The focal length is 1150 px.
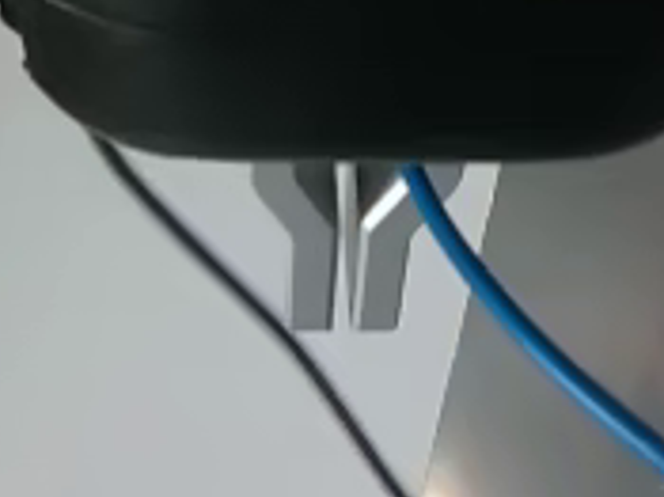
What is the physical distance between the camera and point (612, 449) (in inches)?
9.50

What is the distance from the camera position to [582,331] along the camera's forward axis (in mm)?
254

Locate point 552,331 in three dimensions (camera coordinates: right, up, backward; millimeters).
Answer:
(48, -18, -256)

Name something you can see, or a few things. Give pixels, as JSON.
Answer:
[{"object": "blue cable", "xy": [586, 396]}]

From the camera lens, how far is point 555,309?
0.258 metres

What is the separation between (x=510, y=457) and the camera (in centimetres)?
24.7

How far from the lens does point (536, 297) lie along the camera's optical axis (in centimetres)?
26.0

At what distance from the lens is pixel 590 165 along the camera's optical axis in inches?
10.65

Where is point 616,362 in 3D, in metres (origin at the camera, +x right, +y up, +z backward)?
(0.060, -0.024, -0.249)

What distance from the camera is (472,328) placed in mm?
261

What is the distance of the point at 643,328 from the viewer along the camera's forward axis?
0.250 metres
